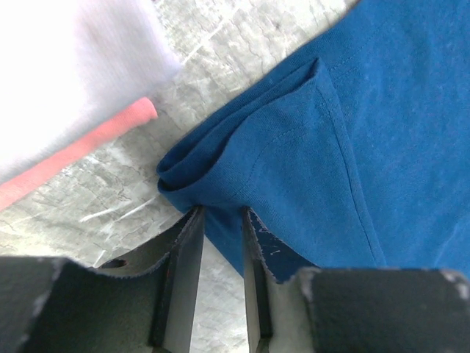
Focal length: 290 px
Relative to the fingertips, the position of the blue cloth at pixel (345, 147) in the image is higher.
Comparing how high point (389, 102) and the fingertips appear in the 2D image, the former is higher.
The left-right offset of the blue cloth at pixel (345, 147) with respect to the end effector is 7 centimetres right.
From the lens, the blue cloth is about 17 centimetres away.
